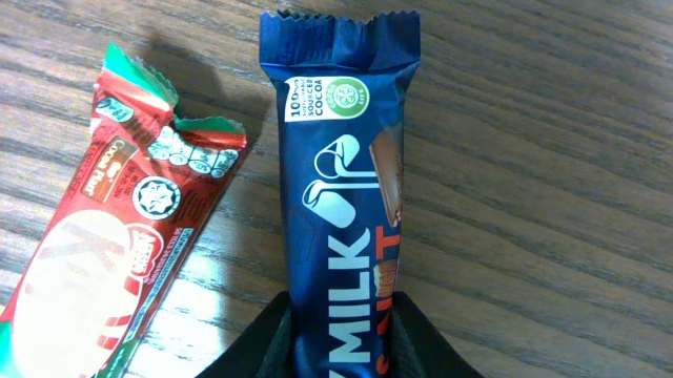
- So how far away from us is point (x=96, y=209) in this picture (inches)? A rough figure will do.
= 3
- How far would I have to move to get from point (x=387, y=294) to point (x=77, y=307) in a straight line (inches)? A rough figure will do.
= 3
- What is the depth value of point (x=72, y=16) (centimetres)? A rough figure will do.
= 9
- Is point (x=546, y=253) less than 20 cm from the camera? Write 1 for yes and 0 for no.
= 1
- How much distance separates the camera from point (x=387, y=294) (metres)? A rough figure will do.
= 0.08
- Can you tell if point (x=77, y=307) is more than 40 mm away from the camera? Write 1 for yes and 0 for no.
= 1
